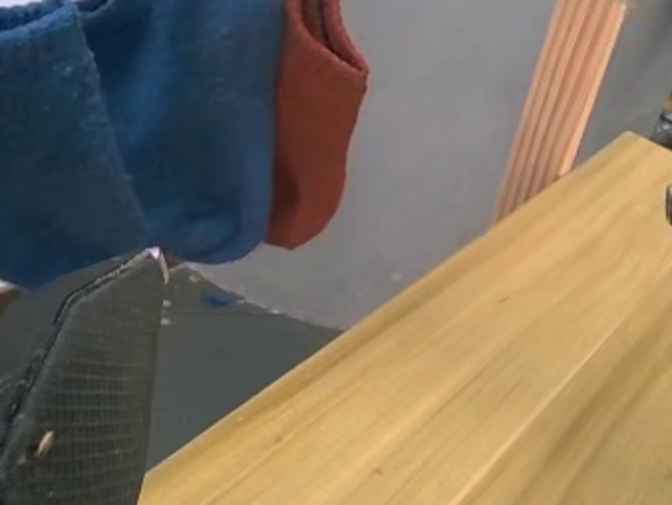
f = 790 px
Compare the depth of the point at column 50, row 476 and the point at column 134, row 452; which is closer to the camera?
the point at column 50, row 476
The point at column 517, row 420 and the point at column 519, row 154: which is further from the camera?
the point at column 519, row 154
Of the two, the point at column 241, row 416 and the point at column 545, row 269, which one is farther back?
the point at column 545, row 269
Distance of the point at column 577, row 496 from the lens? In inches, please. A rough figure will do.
approx. 14 in
